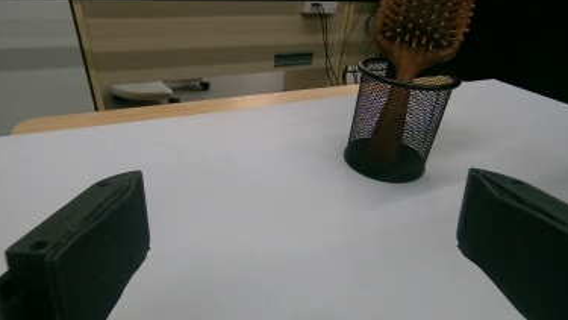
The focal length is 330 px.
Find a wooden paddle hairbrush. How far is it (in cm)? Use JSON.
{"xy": [423, 18], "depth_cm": 30.2}
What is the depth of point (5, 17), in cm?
106.7
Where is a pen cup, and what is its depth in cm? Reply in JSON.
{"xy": [400, 108], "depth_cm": 27.8}
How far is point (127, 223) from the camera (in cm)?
8.0
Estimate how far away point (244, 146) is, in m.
0.362
